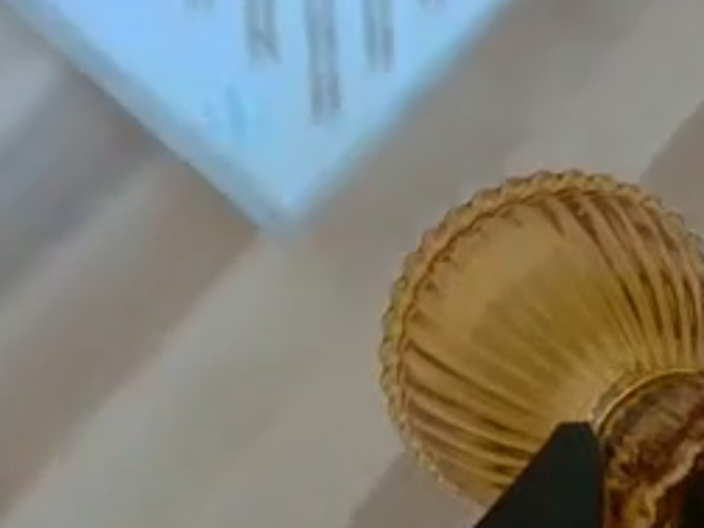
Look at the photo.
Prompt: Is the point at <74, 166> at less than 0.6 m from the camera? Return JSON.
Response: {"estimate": true}

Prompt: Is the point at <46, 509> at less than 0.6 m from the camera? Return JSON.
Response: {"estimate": true}

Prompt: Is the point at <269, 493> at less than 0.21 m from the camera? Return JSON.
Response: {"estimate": false}

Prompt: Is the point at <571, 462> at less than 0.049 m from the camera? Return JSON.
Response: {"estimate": false}

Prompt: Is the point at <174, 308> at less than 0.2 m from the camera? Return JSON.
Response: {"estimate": false}

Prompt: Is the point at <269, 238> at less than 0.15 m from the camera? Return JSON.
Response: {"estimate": false}

